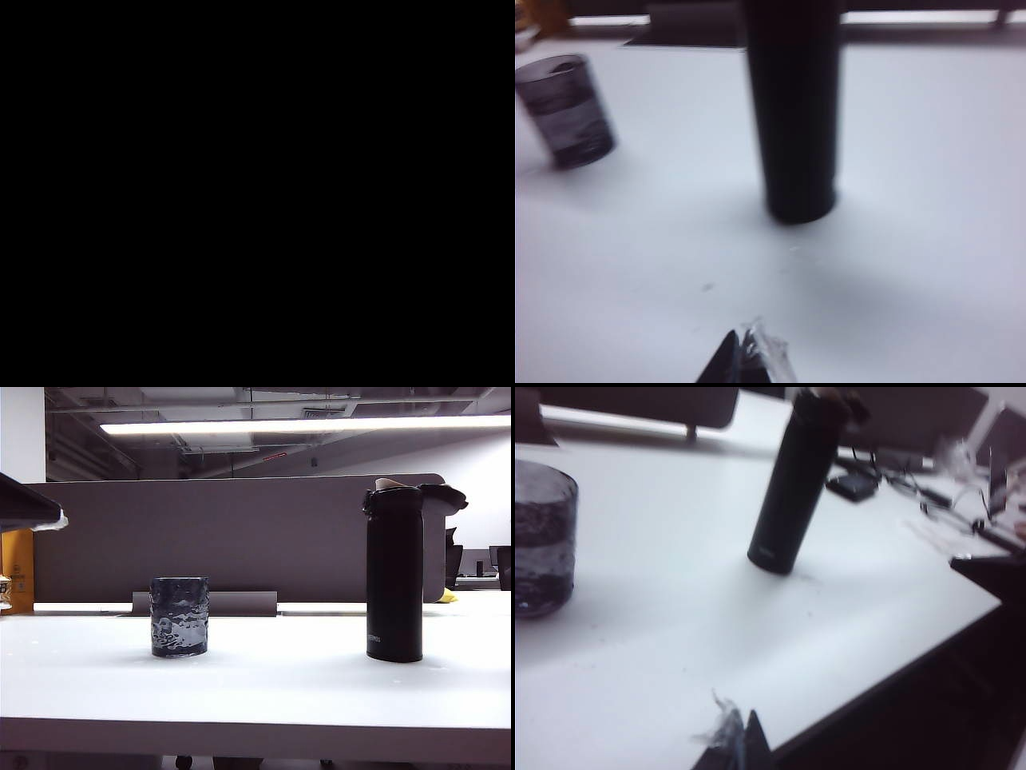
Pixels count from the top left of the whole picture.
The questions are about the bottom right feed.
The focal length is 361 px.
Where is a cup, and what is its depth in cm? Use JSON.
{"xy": [543, 540], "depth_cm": 25.8}
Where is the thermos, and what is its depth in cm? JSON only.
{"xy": [797, 483], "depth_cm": 40.9}
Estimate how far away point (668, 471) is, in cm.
63.0
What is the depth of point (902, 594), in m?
0.53
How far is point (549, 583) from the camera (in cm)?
28.3
